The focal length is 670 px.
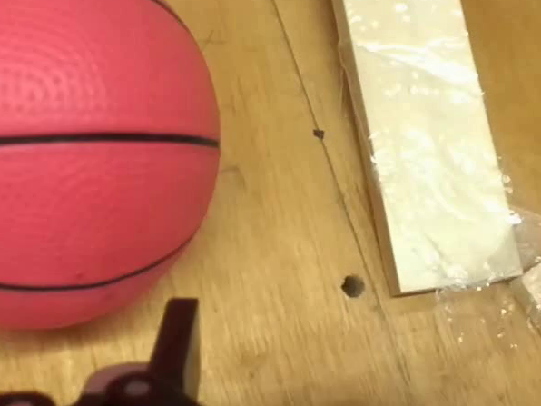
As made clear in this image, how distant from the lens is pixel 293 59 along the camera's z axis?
311 millimetres

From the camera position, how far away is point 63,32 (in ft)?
0.558

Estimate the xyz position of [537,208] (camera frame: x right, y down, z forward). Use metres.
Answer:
(0.119, 0.003, 0.299)

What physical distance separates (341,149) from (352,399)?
0.353 ft

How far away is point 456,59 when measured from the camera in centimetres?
29.0

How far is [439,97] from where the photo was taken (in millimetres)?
284

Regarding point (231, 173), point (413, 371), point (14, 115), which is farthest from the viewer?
point (231, 173)

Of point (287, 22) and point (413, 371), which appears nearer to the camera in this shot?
point (413, 371)

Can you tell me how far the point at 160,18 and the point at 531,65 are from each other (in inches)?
8.16

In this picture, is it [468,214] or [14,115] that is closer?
[14,115]

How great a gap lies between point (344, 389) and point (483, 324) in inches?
2.58

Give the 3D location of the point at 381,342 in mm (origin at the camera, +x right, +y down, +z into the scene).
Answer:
(45, 56, 267)

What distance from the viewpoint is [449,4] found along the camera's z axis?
0.972 ft

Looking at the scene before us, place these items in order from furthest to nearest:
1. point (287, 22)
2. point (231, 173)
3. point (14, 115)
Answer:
point (287, 22) → point (231, 173) → point (14, 115)

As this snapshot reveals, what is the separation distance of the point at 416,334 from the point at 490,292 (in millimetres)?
38

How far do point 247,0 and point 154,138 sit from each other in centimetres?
15.9

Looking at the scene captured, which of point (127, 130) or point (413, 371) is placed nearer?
point (127, 130)

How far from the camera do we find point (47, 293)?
0.188 meters

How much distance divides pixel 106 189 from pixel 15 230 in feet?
0.085

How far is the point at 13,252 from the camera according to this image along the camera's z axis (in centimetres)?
17.6

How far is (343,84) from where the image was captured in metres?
0.309

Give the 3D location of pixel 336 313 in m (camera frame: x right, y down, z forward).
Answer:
(0.027, 0.045, 0.269)

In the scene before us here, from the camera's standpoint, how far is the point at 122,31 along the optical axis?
7.06 inches
